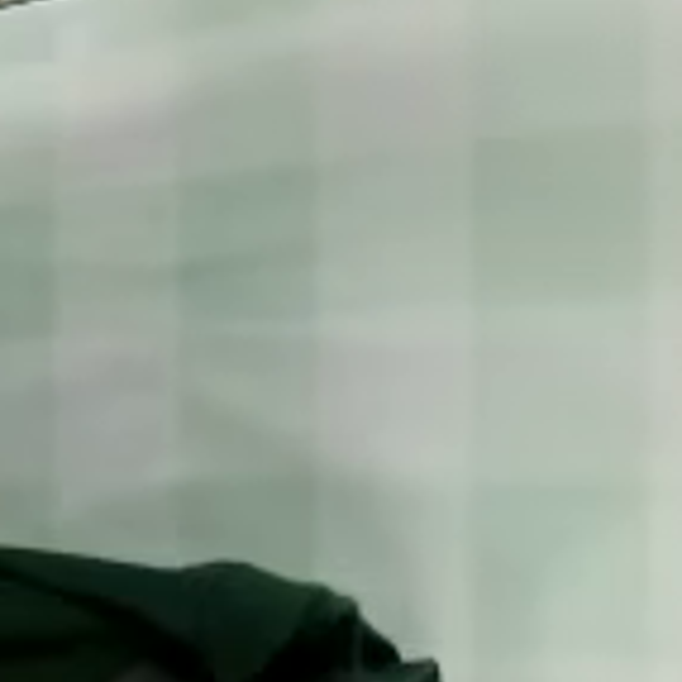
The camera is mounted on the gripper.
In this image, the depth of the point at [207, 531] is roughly 0.30 meters.
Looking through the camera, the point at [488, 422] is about 0.28 meters away.
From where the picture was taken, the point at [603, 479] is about 0.26 meters away.
